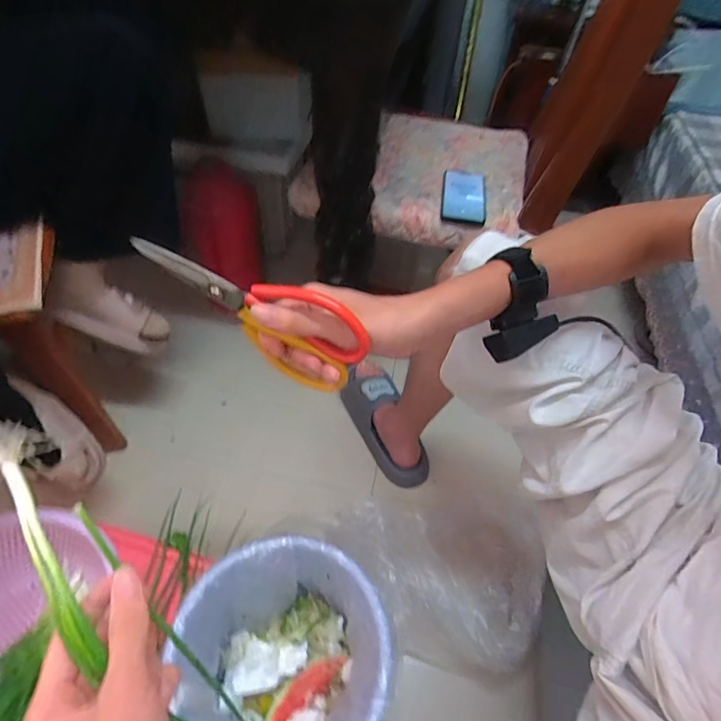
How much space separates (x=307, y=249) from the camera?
1.42 meters

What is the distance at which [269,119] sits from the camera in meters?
1.03

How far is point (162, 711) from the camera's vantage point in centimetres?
22.5

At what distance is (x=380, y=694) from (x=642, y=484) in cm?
35.9

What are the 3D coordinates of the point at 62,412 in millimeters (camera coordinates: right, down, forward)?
(-484, 84, 721)

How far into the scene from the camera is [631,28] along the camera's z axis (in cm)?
55.9

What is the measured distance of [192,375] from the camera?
1115mm

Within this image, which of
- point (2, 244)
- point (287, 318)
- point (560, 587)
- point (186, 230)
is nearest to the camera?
point (287, 318)

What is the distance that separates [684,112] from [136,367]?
5.250 ft

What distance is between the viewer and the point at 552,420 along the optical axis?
0.47 meters

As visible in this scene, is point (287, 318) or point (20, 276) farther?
point (20, 276)

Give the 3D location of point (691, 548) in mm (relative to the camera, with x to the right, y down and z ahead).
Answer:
(323, 183, 432)

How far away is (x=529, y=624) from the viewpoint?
26.35 inches

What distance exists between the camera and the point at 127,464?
912 mm

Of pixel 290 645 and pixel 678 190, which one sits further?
pixel 678 190

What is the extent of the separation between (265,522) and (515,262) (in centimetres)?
71.2

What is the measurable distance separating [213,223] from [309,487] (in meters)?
0.74

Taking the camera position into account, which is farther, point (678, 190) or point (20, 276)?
point (678, 190)

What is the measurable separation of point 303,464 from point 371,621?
1.425 feet

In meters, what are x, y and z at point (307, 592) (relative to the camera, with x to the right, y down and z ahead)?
(-0.080, 0.345, 0.659)

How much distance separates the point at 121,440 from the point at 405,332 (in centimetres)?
80.1

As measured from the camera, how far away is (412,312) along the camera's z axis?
1.189 ft

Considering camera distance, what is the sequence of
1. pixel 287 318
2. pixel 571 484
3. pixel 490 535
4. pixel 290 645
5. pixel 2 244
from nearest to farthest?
1. pixel 287 318
2. pixel 571 484
3. pixel 290 645
4. pixel 2 244
5. pixel 490 535
